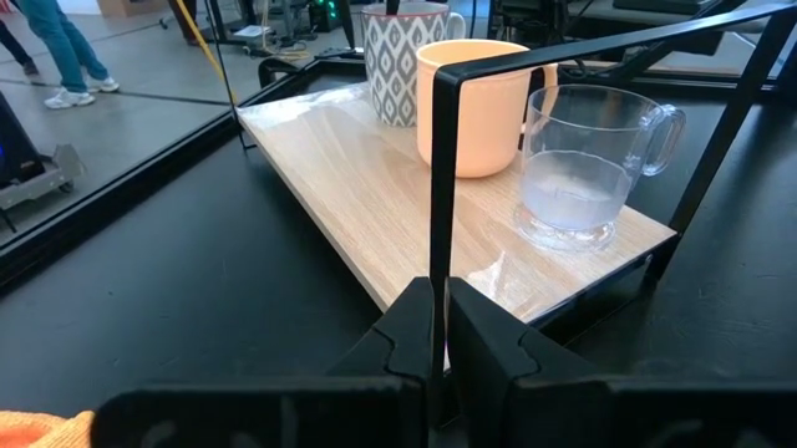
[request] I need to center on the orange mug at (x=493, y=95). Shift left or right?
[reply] Right.
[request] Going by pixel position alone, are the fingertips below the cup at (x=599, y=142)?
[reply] Yes.
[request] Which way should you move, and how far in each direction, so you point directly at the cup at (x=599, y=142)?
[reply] Right 9.3 centimeters, up 2.6 centimeters.
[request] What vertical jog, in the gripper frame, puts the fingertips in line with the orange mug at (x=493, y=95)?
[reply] Up 4.7 centimeters.
